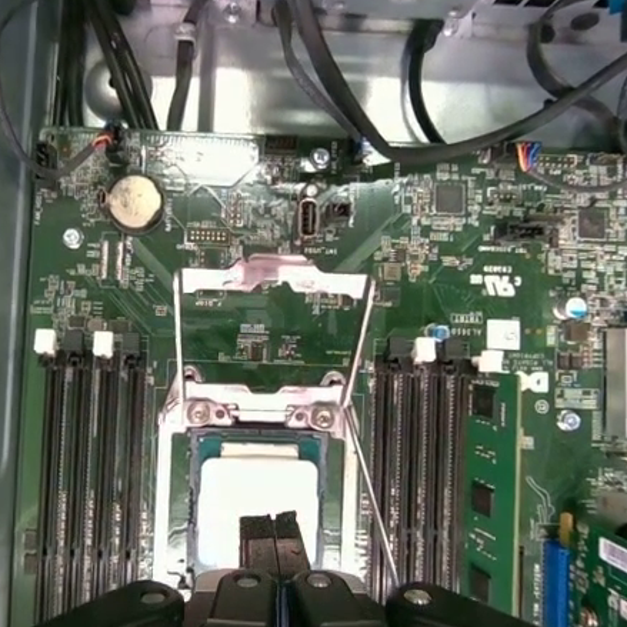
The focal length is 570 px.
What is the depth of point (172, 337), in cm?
21.6
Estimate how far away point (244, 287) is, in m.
0.213
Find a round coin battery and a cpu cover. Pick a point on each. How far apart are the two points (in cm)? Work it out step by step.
Round coin battery: at (130, 202), depth ≈ 21.3 cm
Cpu cover: at (270, 280), depth ≈ 21.7 cm
Difference across the image ≈ 6.0 cm
Depth difference = 21.7 - 21.3 = 0.4 cm
Total distance = √(difference across the image² + depth difference²) = √(6.0² + 0.4²) = 6.0 cm
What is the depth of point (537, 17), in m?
0.240
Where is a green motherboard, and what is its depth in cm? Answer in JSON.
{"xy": [456, 247], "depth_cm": 22.2}
